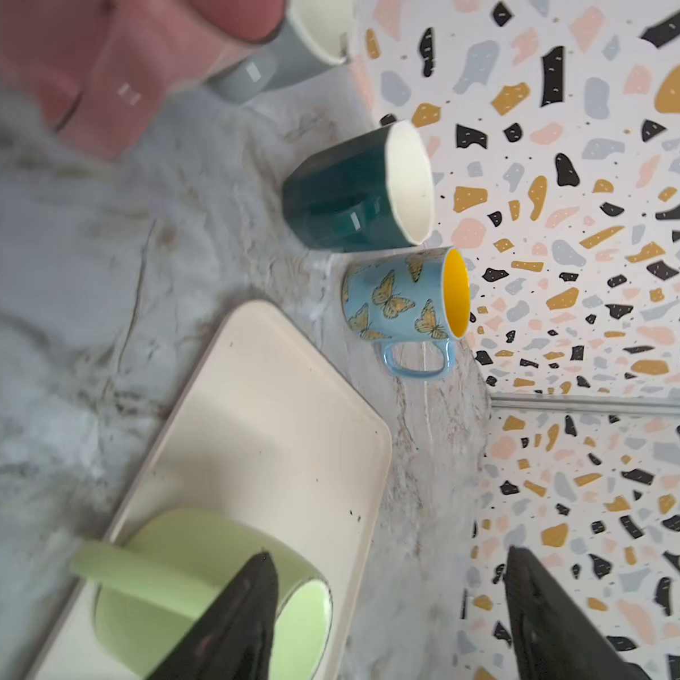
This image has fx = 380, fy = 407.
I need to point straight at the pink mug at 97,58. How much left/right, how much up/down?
Roughly 9.0 cm left and 11.2 cm up.
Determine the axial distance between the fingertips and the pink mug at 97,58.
Close to 8.4 cm.
